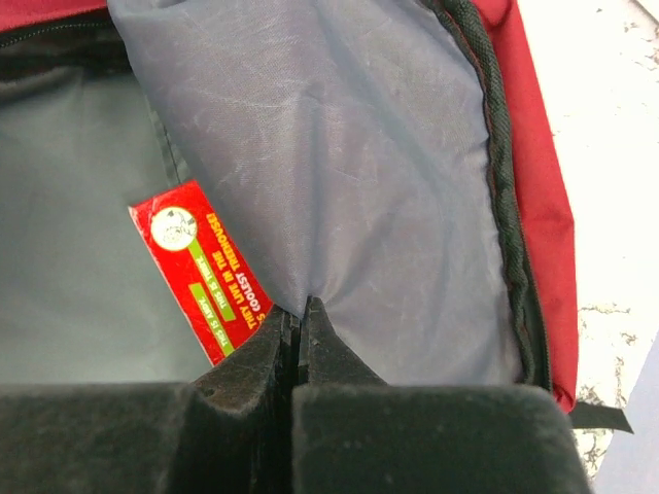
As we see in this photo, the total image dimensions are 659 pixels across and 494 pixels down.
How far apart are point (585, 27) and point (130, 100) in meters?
0.348

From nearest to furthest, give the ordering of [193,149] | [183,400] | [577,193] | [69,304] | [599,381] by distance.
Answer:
[183,400] → [193,149] → [69,304] → [577,193] → [599,381]

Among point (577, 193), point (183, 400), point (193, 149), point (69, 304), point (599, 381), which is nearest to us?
point (183, 400)

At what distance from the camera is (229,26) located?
0.587ft

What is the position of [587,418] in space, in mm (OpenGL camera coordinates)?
(245, -163, -426)

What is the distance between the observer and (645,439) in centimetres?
45.4

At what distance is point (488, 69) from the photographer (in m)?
0.269

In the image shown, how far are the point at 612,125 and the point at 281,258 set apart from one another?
1.185ft

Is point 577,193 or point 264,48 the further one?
point 577,193

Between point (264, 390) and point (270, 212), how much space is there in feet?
0.325

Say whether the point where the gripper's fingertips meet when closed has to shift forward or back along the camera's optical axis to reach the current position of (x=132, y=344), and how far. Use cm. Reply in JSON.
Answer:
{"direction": "forward", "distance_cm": 10.9}

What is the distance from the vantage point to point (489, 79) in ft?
0.886

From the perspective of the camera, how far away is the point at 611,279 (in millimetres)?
413

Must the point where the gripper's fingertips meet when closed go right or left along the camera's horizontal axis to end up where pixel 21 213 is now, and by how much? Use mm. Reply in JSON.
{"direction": "left", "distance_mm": 155}

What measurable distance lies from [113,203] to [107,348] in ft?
0.274

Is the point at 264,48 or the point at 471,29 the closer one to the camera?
the point at 264,48

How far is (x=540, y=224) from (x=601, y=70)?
0.582ft

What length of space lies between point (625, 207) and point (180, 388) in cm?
46.7

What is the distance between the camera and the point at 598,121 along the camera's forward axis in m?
0.379

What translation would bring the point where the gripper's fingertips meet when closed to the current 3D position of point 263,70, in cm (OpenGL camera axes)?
(-1.8, 9.1, -3.0)

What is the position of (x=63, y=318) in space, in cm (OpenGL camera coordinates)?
(-14.8, -4.0, -24.3)

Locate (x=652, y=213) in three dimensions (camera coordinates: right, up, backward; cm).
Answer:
(30.2, 3.1, -42.1)

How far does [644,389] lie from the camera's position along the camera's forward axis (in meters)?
0.459

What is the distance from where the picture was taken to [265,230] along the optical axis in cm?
16.2

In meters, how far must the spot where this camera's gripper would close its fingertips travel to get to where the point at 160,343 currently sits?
0.152

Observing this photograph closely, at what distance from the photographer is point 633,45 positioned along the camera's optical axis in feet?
1.252

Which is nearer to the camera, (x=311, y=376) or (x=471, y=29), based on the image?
(x=311, y=376)
